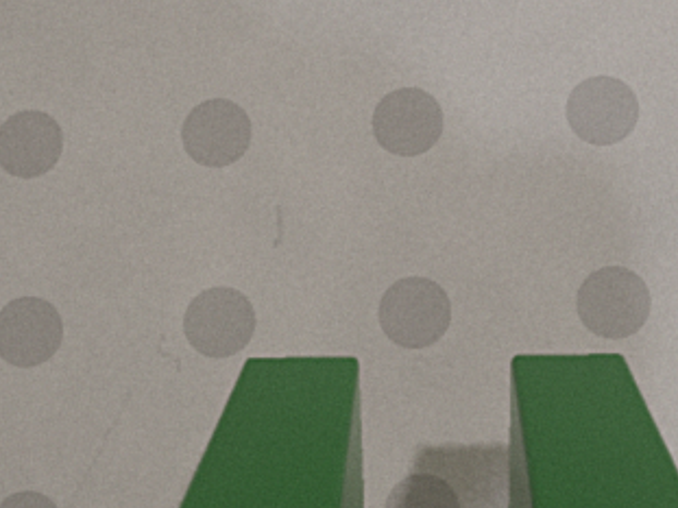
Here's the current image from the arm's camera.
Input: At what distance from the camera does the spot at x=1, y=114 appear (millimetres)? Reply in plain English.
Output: The z-distance from the camera to the spot at x=1, y=114 is 152 mm.
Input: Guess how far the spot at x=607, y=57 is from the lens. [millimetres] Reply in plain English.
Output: In camera coordinates, the spot at x=607, y=57 has a depth of 143 mm.
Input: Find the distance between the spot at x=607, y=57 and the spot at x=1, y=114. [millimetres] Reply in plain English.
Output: The Euclidean distance from the spot at x=607, y=57 to the spot at x=1, y=114 measures 68 mm.
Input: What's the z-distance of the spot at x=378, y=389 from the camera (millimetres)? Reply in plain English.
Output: By my estimate, the spot at x=378, y=389 is 139 mm from the camera.
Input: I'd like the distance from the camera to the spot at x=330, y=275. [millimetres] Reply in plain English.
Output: By my estimate, the spot at x=330, y=275 is 143 mm from the camera.
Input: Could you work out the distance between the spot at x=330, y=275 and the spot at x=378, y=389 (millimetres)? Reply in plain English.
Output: A string stretched from the spot at x=330, y=275 to the spot at x=378, y=389 would measure 13 mm.
